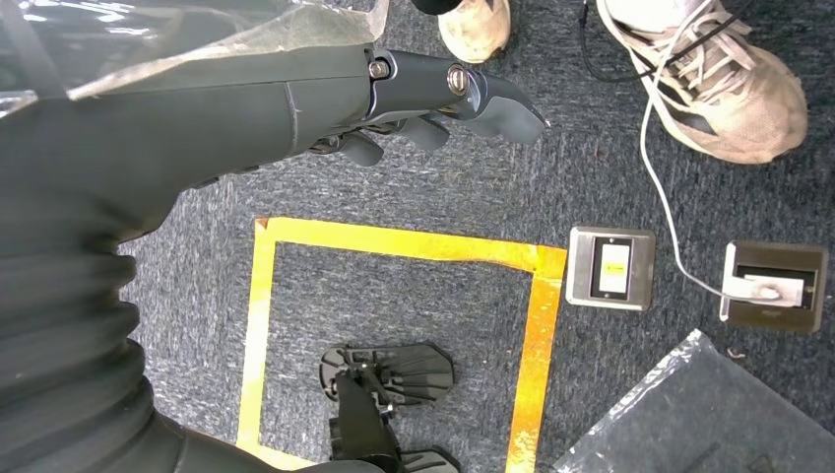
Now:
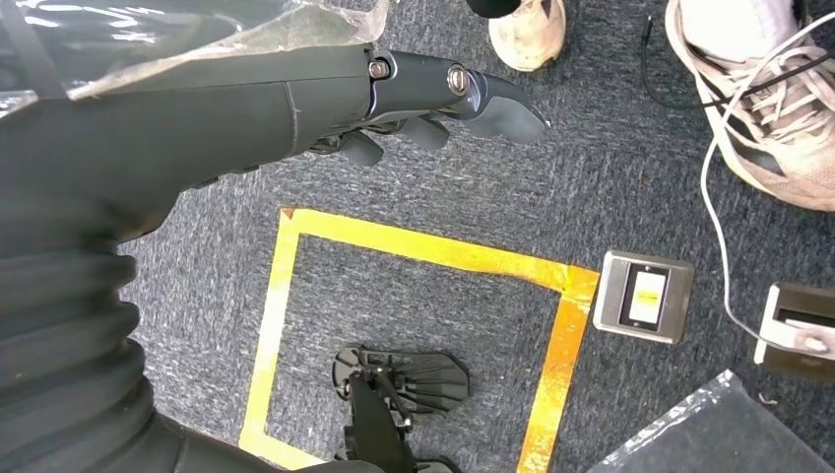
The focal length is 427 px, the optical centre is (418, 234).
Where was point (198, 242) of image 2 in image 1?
[176, 261]
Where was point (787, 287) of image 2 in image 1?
[742, 244]
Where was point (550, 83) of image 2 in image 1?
[502, 72]
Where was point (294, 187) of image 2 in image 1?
[267, 197]
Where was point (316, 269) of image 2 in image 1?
[295, 275]
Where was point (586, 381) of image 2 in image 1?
[565, 356]
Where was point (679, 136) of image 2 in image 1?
[628, 111]
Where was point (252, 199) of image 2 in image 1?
[226, 213]
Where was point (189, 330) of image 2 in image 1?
[175, 349]
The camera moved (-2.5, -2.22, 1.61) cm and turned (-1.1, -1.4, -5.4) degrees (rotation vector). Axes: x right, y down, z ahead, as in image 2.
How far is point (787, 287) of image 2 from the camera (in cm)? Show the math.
Same point in image 1: (742, 244)
Lens distortion: small
Without the rotation = (742, 244) rotated by (1.1, 1.4, 5.4) degrees = (756, 267)
Disparity in x = 756 - 787 = -31 px
Pixels from centre = 756 - 418 = 338 px
Depth = (focal length * move right - pixels from centre * move ahead) / disparity = (427 * (-2.5) - 338 * 1.61) / (-31) = (-1067.5 - 544.18) / (-31) = -1611.68 / (-31) = 52.0 cm
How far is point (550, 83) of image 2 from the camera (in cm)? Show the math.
Same point in image 1: (502, 72)
Lens distortion: small
Without the rotation = (502, 72) rotated by (1.1, 1.4, 5.4) degrees = (529, 71)
Disparity in x = 529 - 550 = -21 px
Pixels from centre = 529 - 418 = 111 px
Depth = (focal length * move right - pixels from centre * move ahead) / disparity = (427 * (-2.5) - 111 * 1.61) / (-21) = (-1067.5 - 178.71) / (-21) = -1246.21 / (-21) = 59.3 cm
